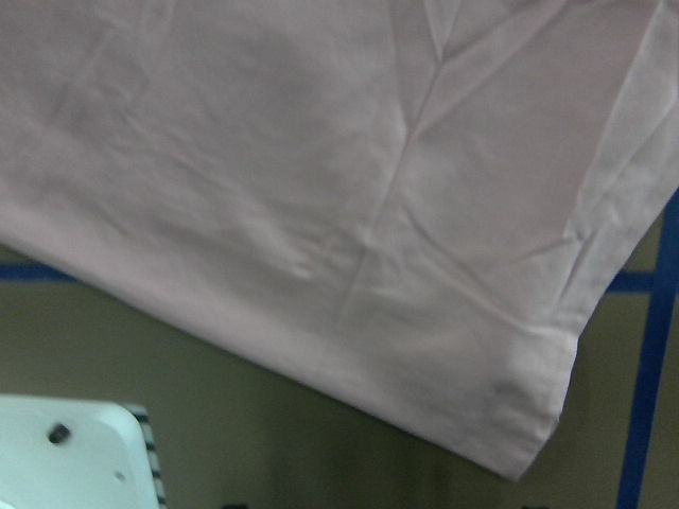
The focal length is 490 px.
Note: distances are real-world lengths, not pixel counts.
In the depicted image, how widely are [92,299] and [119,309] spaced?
0.015 m

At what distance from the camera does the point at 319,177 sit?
221 mm

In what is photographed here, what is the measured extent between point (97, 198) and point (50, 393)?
0.128m

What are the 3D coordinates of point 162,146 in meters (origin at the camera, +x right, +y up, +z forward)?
(-0.084, 0.050, 0.231)

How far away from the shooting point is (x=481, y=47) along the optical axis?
0.195 metres

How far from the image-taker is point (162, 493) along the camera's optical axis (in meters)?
0.296

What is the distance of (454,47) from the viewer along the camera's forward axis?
0.647ft

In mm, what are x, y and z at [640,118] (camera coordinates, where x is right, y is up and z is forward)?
(118, 53, 193)

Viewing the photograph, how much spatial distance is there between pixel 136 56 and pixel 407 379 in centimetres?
19.7

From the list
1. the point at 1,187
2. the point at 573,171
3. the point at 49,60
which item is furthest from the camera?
the point at 1,187

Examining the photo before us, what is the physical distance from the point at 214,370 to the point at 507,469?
0.523ft

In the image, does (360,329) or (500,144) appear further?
(360,329)

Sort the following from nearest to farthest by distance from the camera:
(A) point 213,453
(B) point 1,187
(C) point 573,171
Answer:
(C) point 573,171 → (B) point 1,187 → (A) point 213,453

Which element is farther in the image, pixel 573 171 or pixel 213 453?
pixel 213 453

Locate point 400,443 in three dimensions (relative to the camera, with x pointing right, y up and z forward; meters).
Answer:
(0.031, -0.100, 0.257)

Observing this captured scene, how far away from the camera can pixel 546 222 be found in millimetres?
210

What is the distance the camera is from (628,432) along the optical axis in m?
0.234

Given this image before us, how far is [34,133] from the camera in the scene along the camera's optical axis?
239mm

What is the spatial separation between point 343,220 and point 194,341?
10.6cm

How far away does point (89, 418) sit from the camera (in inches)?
11.27

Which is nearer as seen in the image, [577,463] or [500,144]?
[500,144]

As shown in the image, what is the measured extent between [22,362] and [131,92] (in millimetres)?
172

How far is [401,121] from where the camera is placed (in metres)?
0.209
